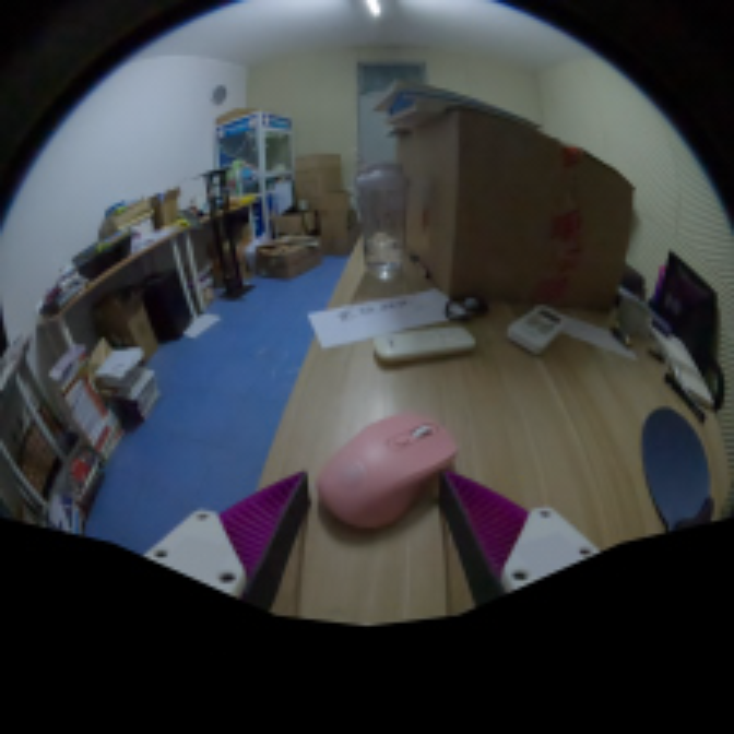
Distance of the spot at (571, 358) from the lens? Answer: Approx. 31.8 centimetres.
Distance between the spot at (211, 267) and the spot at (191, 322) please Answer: Approx. 80.2 centimetres.
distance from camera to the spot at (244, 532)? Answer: Approx. 9.2 centimetres.
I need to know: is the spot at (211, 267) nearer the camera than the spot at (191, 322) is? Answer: Nope.
